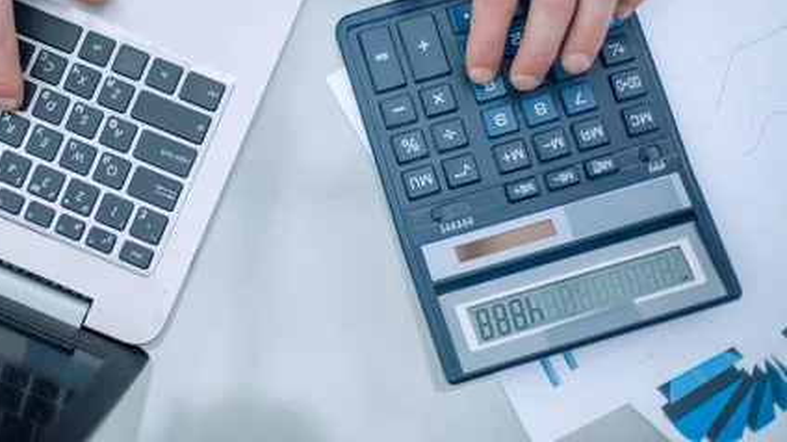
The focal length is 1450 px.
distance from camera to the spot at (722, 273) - 0.703m
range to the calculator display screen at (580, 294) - 0.704m
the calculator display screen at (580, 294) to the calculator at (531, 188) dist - 0.056m
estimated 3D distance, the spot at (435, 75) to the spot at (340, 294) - 0.121m
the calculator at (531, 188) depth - 0.704m
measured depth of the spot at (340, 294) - 0.733m
